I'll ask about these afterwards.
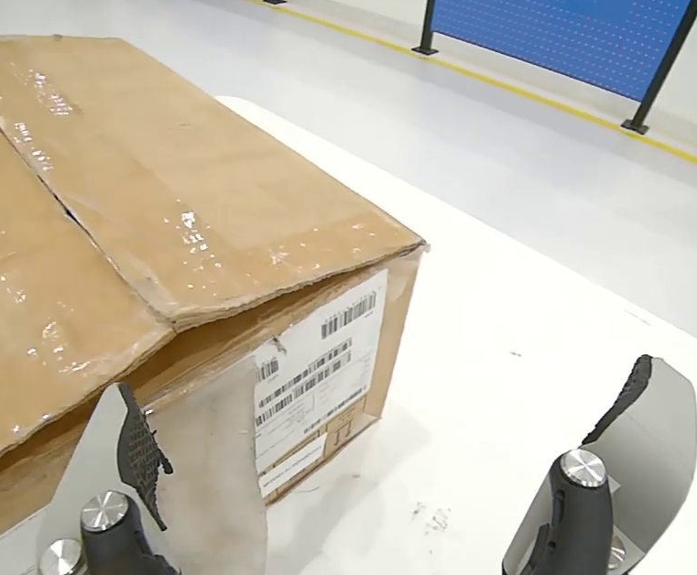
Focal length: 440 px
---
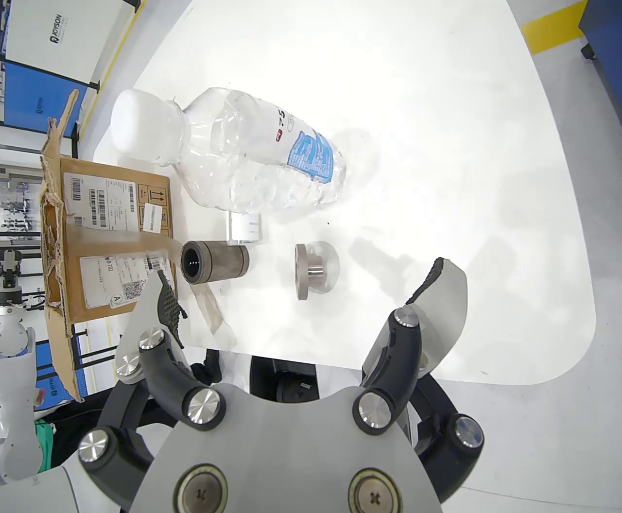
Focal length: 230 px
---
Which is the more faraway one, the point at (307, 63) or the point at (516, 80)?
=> The point at (307, 63)
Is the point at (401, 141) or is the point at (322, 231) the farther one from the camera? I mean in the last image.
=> The point at (322, 231)
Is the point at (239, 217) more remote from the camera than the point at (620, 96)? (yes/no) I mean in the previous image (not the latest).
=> No
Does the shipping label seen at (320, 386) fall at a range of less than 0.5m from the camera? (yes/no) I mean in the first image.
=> Yes
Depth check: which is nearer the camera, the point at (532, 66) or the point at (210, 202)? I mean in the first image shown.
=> The point at (210, 202)
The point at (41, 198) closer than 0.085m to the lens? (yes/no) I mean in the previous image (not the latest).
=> No
